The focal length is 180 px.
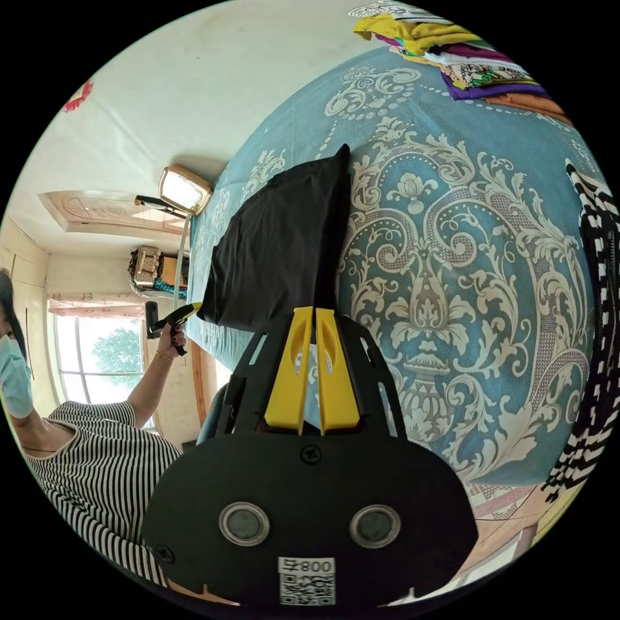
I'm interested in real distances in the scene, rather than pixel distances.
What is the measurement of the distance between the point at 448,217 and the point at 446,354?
13.4 centimetres

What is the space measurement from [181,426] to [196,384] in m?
1.049

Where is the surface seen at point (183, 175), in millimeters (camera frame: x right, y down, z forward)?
(-714, -769, 668)

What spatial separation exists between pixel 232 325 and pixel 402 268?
0.402 metres

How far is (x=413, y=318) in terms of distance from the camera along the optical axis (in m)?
0.163

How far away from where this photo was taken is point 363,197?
8.01 inches

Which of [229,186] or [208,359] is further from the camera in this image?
[208,359]

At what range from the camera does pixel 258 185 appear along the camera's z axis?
0.430m

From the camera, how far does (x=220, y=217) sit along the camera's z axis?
65.9 centimetres

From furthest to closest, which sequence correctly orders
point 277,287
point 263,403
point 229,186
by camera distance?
1. point 229,186
2. point 277,287
3. point 263,403

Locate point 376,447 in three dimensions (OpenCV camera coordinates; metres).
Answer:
(0.020, 0.041, 0.045)

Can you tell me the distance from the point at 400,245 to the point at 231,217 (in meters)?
0.615

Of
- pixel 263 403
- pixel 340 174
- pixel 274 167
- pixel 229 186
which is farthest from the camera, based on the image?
pixel 229 186

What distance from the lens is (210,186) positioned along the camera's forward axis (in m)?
0.806

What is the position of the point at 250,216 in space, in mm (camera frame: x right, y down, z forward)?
(-165, -262, 423)

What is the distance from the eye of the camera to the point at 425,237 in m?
0.153

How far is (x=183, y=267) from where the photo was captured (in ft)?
6.895

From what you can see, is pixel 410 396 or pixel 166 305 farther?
pixel 166 305

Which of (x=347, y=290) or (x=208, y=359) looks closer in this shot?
(x=347, y=290)

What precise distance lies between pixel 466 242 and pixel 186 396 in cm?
401.3

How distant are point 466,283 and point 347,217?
167 millimetres

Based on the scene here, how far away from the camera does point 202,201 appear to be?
909 millimetres

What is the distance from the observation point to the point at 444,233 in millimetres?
139
